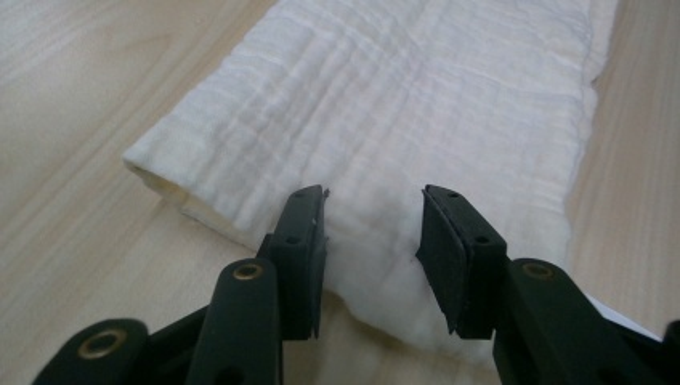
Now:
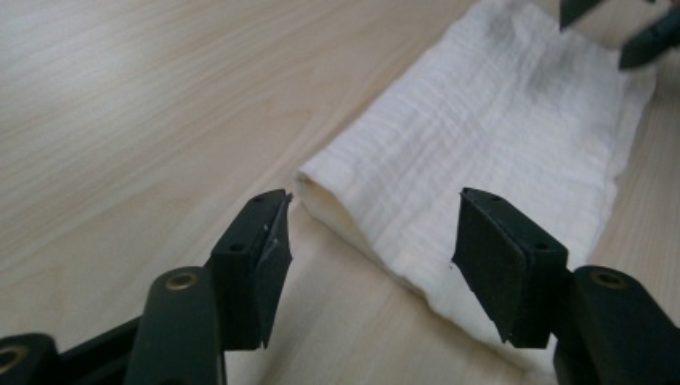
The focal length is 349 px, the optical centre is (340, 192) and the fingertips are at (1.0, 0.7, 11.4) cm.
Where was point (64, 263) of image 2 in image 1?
out of view
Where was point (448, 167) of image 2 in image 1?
[367, 107]
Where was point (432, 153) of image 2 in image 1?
[341, 90]
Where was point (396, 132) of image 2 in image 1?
[281, 69]
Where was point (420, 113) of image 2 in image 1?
[318, 33]
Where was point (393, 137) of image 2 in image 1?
[276, 77]
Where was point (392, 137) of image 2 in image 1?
[274, 78]
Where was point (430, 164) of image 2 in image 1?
[340, 107]
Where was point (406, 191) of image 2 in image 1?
[306, 155]
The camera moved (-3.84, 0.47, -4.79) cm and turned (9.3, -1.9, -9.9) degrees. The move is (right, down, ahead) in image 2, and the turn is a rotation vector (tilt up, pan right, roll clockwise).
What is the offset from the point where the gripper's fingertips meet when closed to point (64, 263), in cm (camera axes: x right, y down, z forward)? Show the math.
Same point in image 1: out of view, so can't triangulate
Estimated depth ≈ 13.3 cm
Right of the camera = (x - centre x) × depth / focal length = (64 - 340) × 13.3 / 349 = -10.5 cm
Down from the camera = (y - centre y) × depth / focal length = (263 - 192) × 13.3 / 349 = 2.7 cm
From the fingertips = (right, down, depth) - fingertips = (-10.5, 2.7, 13.3) - (1.0, 0.7, 11.4) = (-11.5, 2.0, 1.9) cm
Would closing now pinch that exact spot? no
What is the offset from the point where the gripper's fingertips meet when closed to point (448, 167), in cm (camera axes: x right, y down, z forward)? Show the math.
Same point in image 1: (367, 107)
Lens distortion: small
Corrected for the turn = (367, 107) rotated by (-9.3, 1.9, 9.9) degrees = (387, 171)
Disparity in x = 387 - 448 = -61 px
Pixels from centre = 387 - 340 = 47 px
Depth = (focal length × move right - pixels from centre × move ahead) / disparity = (349 × (-3.84) - 47 × (-4.79)) / (-61) = (-1340.16 - (-225.13)) / (-61) = -1115.03 / (-61) = 18.3 cm
Right of the camera = (x - centre x) × depth / focal length = (448 - 340) × 18.3 / 349 = 5.7 cm
Down from the camera = (y - centre y) × depth / focal length = (167 - 192) × 18.3 / 349 = -1.3 cm
From the fingertips = (right, down, depth) - fingertips = (5.7, -1.3, 18.3) - (1.0, 0.7, 11.4) = (4.7, -2.0, 6.9) cm
Would closing now pinch that exact spot? no
